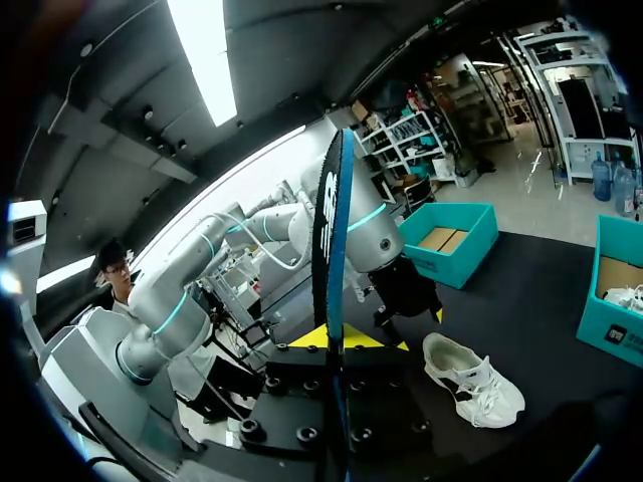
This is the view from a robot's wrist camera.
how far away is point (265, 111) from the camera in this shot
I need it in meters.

4.088 meters.

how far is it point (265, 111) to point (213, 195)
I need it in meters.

2.335 meters.

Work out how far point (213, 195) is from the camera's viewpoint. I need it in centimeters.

418.7 centimeters.

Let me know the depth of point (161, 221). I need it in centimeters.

372.1 centimeters.

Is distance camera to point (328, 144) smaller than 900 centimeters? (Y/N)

Y.

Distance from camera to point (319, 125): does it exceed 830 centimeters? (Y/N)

N.

